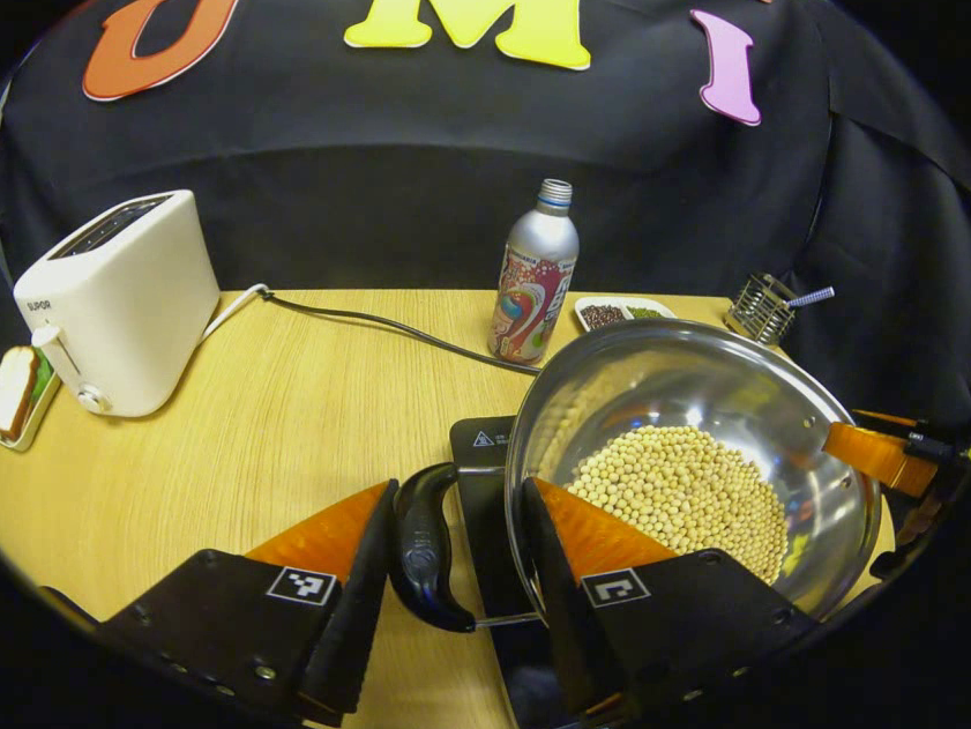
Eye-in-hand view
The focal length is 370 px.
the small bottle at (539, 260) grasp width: 5.5 centimeters.
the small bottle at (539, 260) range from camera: 26.8 centimeters.
